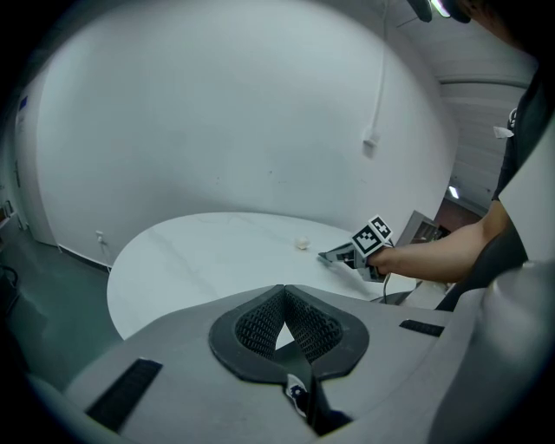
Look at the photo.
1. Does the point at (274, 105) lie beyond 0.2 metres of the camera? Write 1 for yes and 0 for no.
1
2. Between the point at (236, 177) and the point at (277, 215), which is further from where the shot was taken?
The point at (277, 215).
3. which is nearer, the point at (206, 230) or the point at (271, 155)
The point at (206, 230).
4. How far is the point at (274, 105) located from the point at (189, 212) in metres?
About 0.677 metres.
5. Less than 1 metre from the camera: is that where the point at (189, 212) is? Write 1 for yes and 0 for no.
1
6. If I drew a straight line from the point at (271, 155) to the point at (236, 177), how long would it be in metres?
About 0.200 metres.
